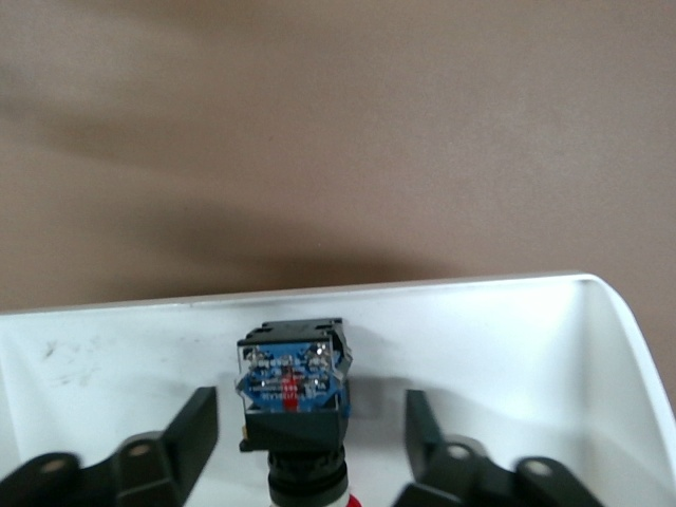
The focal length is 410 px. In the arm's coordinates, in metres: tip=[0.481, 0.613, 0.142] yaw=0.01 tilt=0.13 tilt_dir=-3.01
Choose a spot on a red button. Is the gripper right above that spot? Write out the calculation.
Red button: at (293, 394)
Going straight down, the gripper lands at: (313, 403)
Offset right in the picture ≈ -0.003 m
Offset up in the picture ≈ 0.015 m
Picture right, in the arm's axes = (cos(yaw), sin(yaw)) = (cos(0.01), sin(0.01)) = (1.000, 0.010)
Picture up, in the arm's axes = (-sin(yaw), cos(yaw)) = (-0.010, 1.000)
Move = offset right * picture right + offset up * picture up = -0.003 * (1.000, 0.010) + 0.015 * (-0.010, 1.000) = (-0.003, 0.015) m
Goal = tip + move = (0.481, 0.613) + (-0.003, 0.015) = (0.478, 0.628) m
Distance to move = sqrt((-0.003)^2 + 0.015^2) = 0.015 m
Lined up (within 0.02 m)? 0.015 < 0.02, so yes
